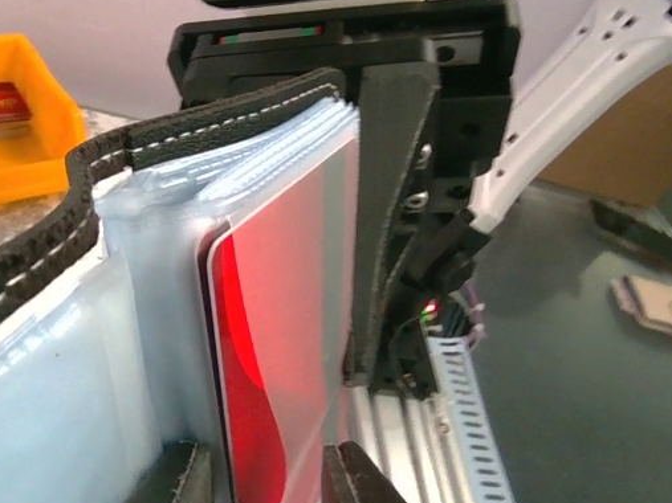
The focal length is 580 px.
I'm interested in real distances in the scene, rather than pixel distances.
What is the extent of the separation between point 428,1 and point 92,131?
0.537 m

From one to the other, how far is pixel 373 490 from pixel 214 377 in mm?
26

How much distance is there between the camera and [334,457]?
83mm

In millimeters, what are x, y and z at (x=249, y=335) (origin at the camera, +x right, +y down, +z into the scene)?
(-13, 13, 85)

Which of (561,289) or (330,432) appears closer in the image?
(330,432)

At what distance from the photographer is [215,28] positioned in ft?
0.555

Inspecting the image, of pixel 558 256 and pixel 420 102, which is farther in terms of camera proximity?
pixel 558 256

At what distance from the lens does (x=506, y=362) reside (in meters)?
0.608

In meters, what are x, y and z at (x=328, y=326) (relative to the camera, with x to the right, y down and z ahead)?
(-0.002, 0.016, 0.120)

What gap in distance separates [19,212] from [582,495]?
56.4 centimetres

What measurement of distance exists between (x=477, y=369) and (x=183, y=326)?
542 mm

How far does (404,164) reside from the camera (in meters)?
0.147

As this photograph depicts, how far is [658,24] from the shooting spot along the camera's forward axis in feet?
1.369

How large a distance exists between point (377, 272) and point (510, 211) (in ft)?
2.341

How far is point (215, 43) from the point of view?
0.170 metres

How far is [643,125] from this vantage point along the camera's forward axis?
33.39 inches

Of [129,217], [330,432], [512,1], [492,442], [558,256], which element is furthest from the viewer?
[558,256]

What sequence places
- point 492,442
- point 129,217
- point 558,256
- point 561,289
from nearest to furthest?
point 129,217
point 492,442
point 561,289
point 558,256

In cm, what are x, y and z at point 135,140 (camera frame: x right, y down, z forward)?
(-3.1, -1.7, 8.5)

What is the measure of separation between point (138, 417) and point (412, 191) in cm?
11.9

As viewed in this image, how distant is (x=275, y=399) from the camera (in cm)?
9.6

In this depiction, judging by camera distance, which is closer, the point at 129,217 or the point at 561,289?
the point at 129,217

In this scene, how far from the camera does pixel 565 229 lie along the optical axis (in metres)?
0.838
